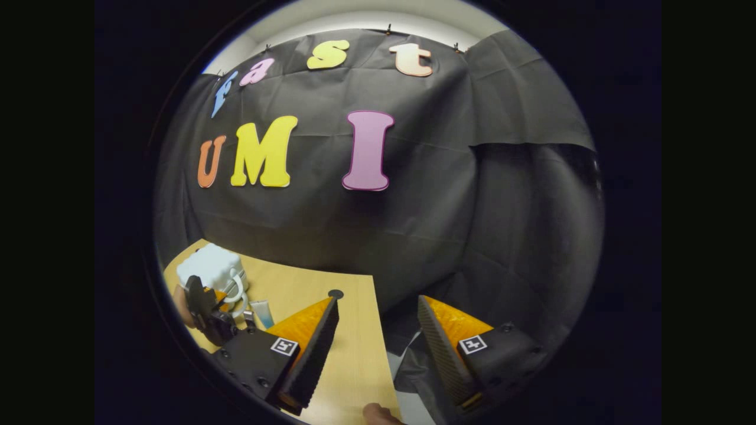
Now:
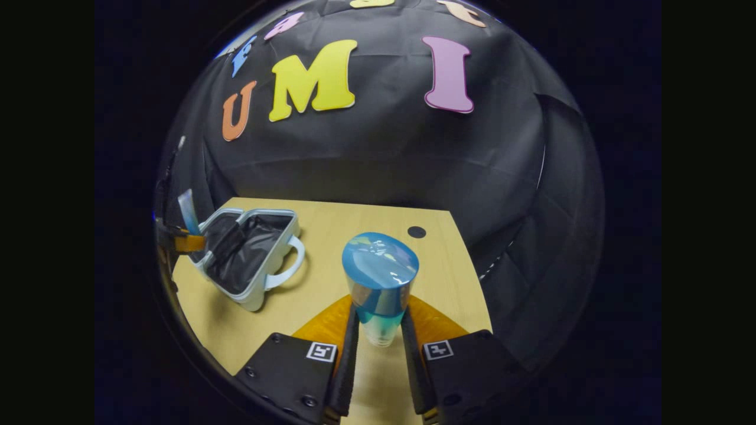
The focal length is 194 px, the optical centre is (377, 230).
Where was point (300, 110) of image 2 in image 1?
[252, 181]
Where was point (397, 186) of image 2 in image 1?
[324, 255]
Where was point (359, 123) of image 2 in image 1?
[292, 202]
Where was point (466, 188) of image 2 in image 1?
[387, 255]
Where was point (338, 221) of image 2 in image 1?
[273, 283]
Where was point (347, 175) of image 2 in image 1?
[283, 243]
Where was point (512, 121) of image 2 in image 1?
[433, 188]
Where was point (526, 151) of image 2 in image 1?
[448, 215]
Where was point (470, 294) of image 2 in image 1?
[375, 349]
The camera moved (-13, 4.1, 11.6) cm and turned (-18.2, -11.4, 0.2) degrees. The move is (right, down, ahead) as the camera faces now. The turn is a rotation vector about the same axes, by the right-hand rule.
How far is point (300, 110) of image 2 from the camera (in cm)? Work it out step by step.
Match in image 1: (252, 181)
Lens distortion: too large to triangulate
Depth by eye ~ 51.4 cm
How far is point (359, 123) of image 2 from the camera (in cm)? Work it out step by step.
Match in image 1: (292, 202)
Lens distortion: too large to triangulate
Depth by eye ~ 53.7 cm
